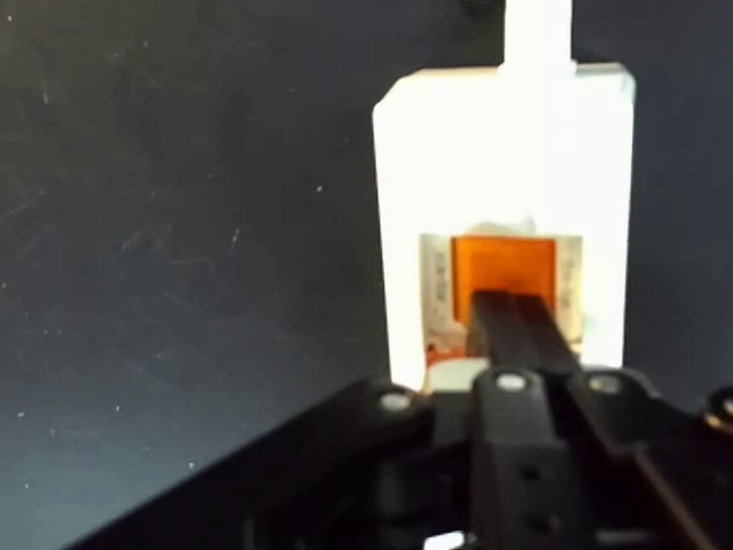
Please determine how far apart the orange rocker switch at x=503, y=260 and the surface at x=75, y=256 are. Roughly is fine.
~0.14 metres

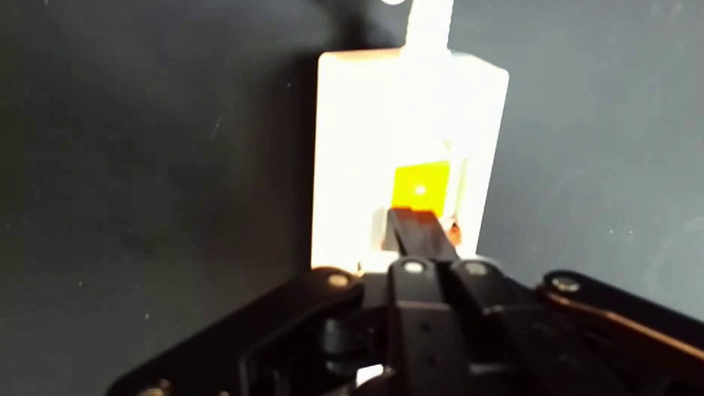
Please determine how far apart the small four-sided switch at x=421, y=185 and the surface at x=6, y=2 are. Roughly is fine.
~0.14 metres

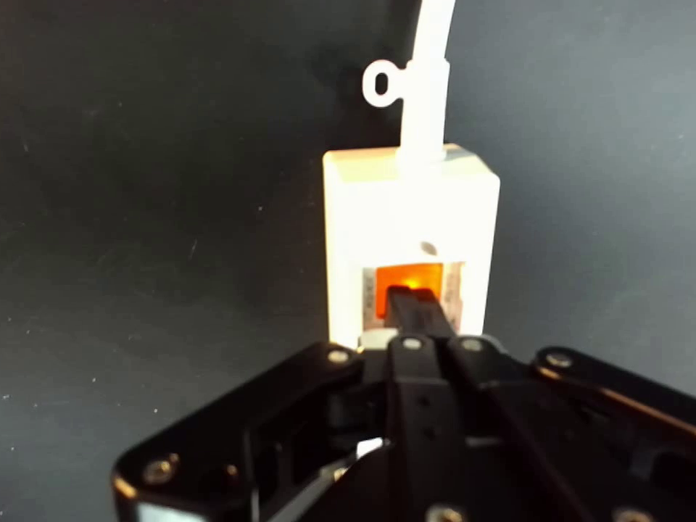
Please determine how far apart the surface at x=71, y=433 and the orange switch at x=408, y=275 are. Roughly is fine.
~0.17 metres

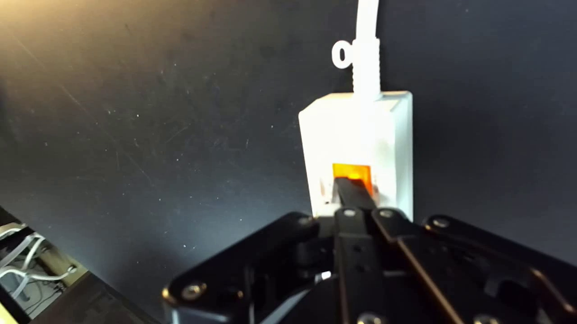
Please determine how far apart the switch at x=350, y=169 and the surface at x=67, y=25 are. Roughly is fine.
~0.31 metres

